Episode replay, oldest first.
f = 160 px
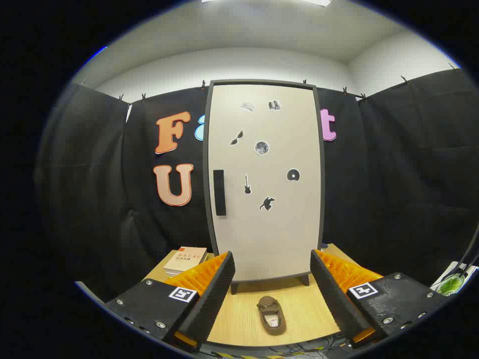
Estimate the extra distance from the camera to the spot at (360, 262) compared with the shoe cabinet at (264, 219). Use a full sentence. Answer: Compared with the shoe cabinet at (264, 219), the spot at (360, 262) is farther from the lens by 0.461 meters.
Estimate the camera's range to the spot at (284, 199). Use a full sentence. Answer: Along the camera's viewing axis, the spot at (284, 199) is 0.420 meters out.
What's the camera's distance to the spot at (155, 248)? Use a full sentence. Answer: From the lens, the spot at (155, 248) is about 1.025 meters away.
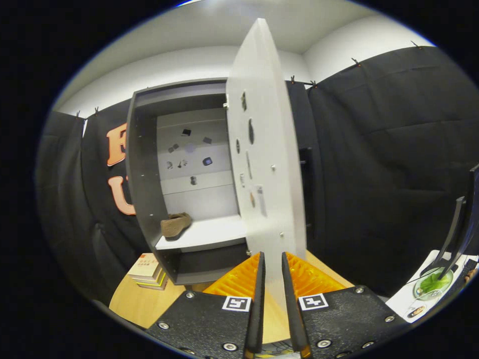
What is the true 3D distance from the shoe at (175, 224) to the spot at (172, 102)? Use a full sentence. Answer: Taking depth into account, the shoe at (175, 224) and the spot at (172, 102) are 0.511 meters apart.
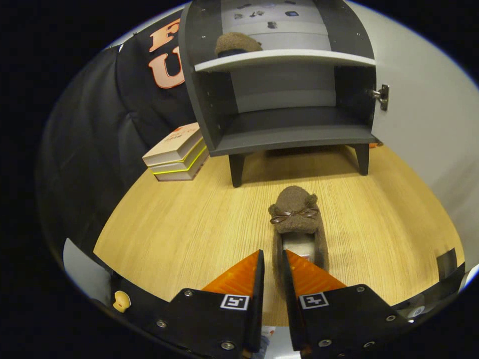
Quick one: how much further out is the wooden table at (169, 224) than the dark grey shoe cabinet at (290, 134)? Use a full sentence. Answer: In this image, the wooden table at (169, 224) is behind the dark grey shoe cabinet at (290, 134) by roughly 0.045 meters.
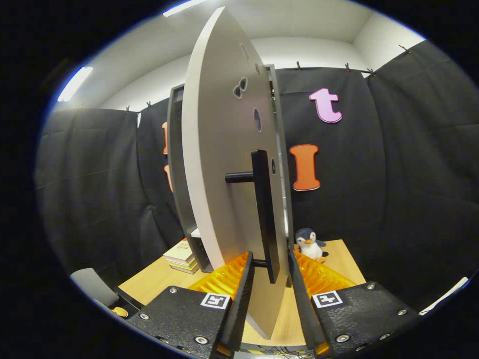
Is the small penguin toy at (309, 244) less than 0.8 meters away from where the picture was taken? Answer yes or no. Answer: Yes
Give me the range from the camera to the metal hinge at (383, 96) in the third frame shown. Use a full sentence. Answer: The range from the camera to the metal hinge at (383, 96) in the third frame shown is 0.157 meters.
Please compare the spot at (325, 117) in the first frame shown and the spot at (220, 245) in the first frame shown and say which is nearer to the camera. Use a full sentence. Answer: Between the spot at (325, 117) in the first frame shown and the spot at (220, 245) in the first frame shown, the one that comes first in depth is the spot at (220, 245) in the first frame shown.
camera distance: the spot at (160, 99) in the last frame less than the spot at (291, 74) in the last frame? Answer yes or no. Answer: No
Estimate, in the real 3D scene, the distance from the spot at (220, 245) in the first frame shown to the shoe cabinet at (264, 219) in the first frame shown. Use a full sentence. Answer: The real-world distance between the spot at (220, 245) in the first frame shown and the shoe cabinet at (264, 219) in the first frame shown is approximately 0.151 meters.
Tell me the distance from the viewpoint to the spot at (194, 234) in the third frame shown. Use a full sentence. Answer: From the lens, the spot at (194, 234) in the third frame shown is about 0.300 meters away.
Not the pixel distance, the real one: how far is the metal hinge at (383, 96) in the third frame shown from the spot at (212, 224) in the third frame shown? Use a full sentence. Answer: The 3D distance between the metal hinge at (383, 96) in the third frame shown and the spot at (212, 224) in the third frame shown comes to 0.424 meters.
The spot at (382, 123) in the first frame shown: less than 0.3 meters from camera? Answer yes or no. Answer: No
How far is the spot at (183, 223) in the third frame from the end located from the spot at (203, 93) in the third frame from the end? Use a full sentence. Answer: From the spot at (183, 223) in the third frame from the end to the spot at (203, 93) in the third frame from the end it is 0.557 meters.
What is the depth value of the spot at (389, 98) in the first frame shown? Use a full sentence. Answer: The scene depth at the spot at (389, 98) in the first frame shown is 0.620 meters.
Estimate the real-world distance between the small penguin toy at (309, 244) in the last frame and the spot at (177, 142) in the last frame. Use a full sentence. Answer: Going straight from the small penguin toy at (309, 244) in the last frame to the spot at (177, 142) in the last frame covers 0.664 meters.
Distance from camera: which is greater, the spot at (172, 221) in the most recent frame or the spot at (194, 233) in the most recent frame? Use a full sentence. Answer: Of the two, the spot at (172, 221) in the most recent frame and the spot at (194, 233) in the most recent frame, the farther is the spot at (172, 221) in the most recent frame.
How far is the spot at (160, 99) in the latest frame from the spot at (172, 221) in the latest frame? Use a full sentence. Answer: From the spot at (160, 99) in the latest frame to the spot at (172, 221) in the latest frame it is 1.138 meters.
